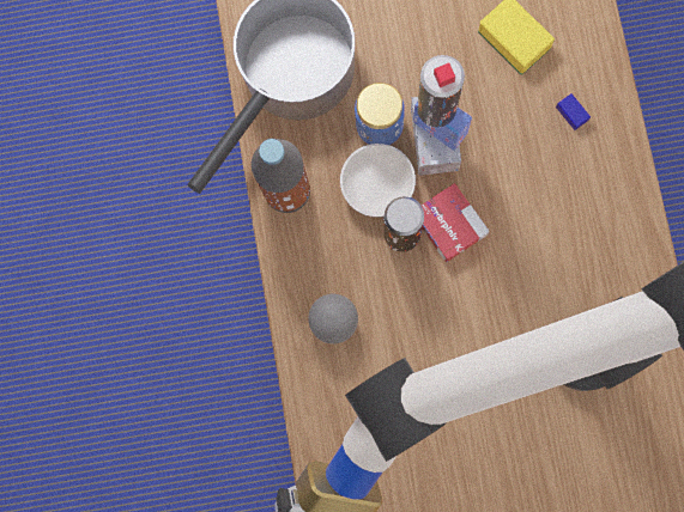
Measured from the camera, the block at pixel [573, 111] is 1.48 meters away.
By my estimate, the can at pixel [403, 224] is 1.34 meters from the camera.
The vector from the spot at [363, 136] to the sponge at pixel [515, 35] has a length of 0.26 meters.
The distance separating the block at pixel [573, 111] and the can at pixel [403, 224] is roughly 0.33 meters.
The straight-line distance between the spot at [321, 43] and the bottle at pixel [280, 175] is 0.30 meters.
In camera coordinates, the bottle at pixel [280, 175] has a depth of 1.32 meters.
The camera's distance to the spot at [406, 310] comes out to 1.46 meters.
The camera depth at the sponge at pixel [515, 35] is 1.48 meters.
